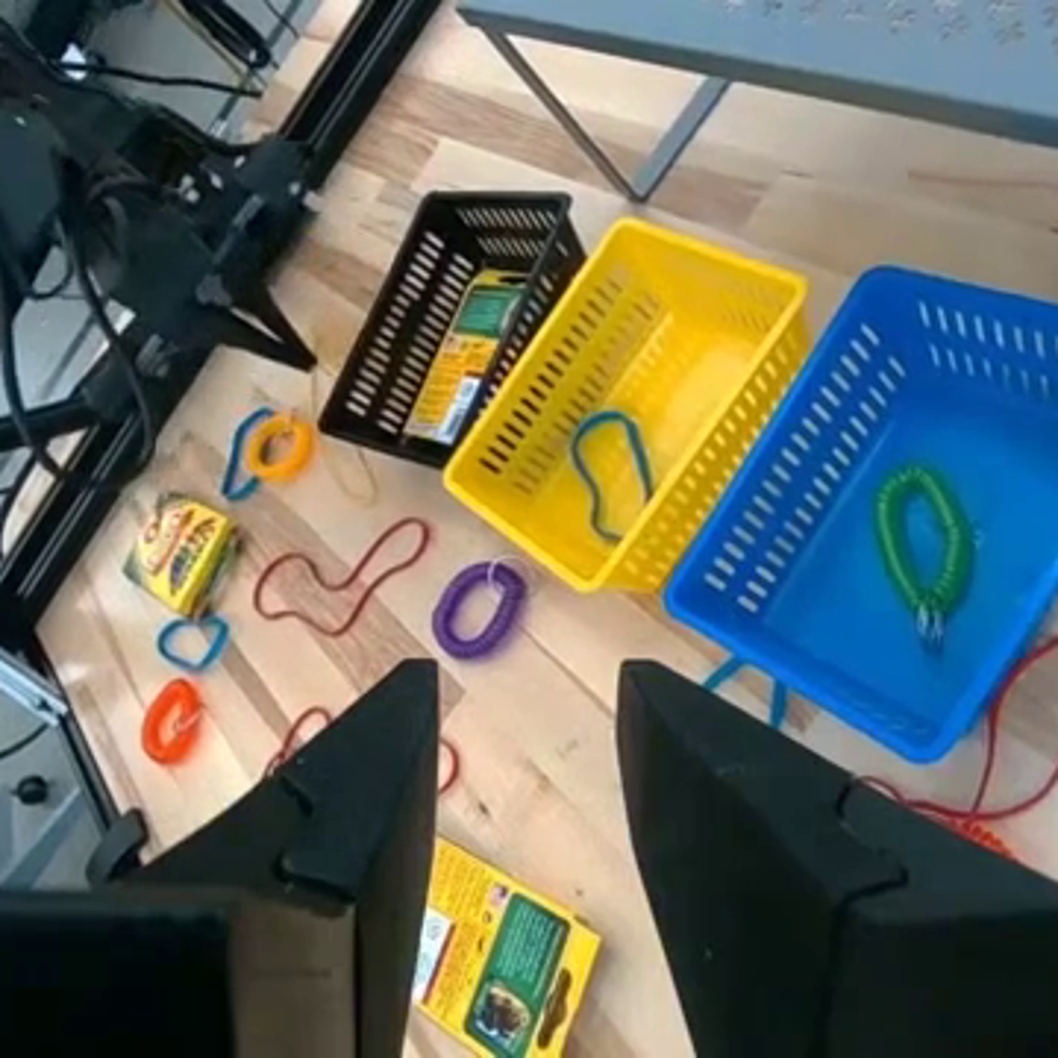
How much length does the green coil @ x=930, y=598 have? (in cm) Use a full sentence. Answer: The longest visible dimension of the green coil @ x=930, y=598 is 5.7 cm.
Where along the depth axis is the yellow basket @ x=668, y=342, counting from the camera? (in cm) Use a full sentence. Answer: The yellow basket @ x=668, y=342 has a depth from the camera of 47.5 cm.
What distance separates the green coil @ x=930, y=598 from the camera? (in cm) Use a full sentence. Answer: The green coil @ x=930, y=598 is at a depth of 34.8 cm.
